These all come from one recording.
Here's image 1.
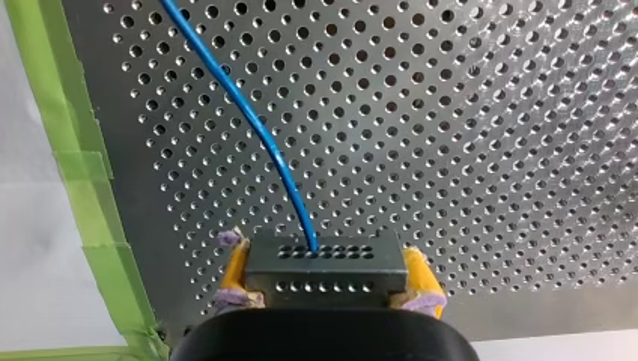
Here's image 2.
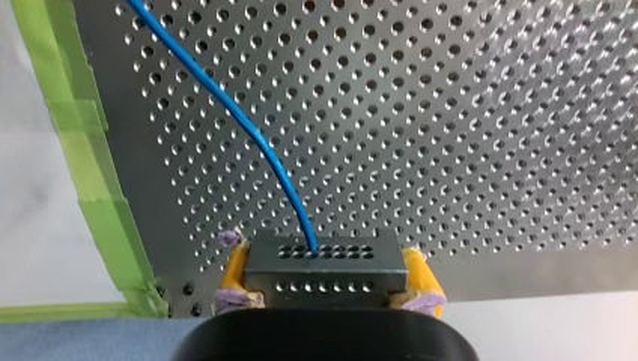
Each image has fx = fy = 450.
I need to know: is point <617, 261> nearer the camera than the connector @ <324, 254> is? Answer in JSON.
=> {"estimate": false}
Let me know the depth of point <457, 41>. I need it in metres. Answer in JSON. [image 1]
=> {"estimate_m": 0.322}
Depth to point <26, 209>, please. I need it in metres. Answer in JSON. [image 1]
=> {"estimate_m": 0.394}
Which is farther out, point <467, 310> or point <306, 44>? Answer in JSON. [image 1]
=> {"estimate": "point <467, 310>"}
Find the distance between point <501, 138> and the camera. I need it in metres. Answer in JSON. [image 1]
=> {"estimate_m": 0.357}
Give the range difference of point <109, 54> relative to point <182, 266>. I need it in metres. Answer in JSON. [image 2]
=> {"estimate_m": -0.110}
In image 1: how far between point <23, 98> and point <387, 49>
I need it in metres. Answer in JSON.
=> {"estimate_m": 0.276}
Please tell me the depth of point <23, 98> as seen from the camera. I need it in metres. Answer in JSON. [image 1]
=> {"estimate_m": 0.345}
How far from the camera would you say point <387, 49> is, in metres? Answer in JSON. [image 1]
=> {"estimate_m": 0.327}
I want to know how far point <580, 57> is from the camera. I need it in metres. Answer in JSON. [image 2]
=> {"estimate_m": 0.329}
